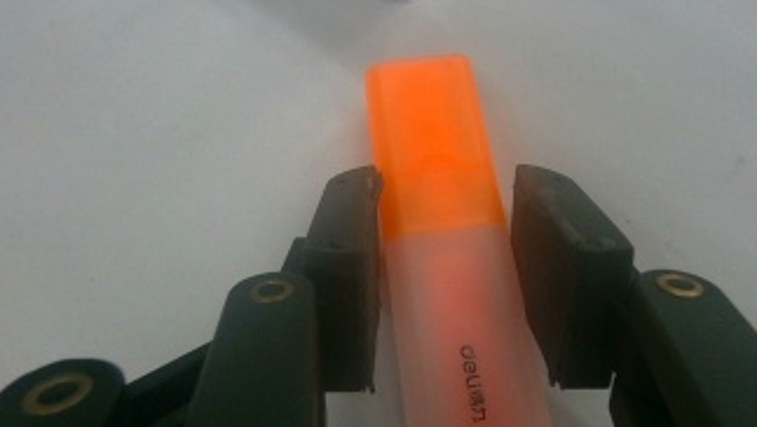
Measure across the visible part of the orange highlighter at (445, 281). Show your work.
Physical span ≈ 2.3 cm
Endpoints: (389, 290), (514, 272)
Span in the image = sqrt((514 - 389)^2 + (290 - 272)^2) = 126 px
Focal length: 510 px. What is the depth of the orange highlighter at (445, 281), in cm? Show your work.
Distance from the camera = focal length * physical span / span in the image = 510 * 2.3 / 126 = 9.3 cm
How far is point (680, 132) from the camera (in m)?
0.122
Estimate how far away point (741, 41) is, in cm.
13.2
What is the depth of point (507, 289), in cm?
9.1
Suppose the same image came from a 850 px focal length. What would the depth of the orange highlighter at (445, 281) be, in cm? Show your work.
Distance from the camera = focal length * physical span / span in the image = 850 * 2.3 / 126 = 15.5 cm
